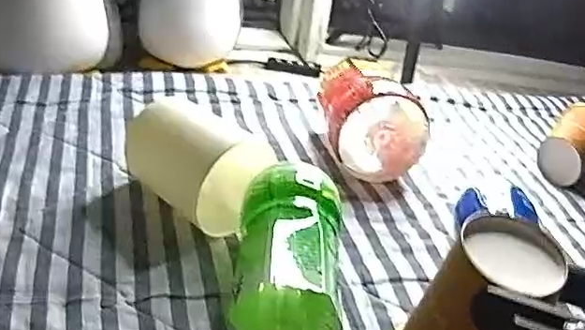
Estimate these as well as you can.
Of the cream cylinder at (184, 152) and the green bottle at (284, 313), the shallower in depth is the green bottle.
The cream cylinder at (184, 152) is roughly 7.0 centimetres across.
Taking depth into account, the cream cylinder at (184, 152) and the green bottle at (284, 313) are 14.0 centimetres apart.
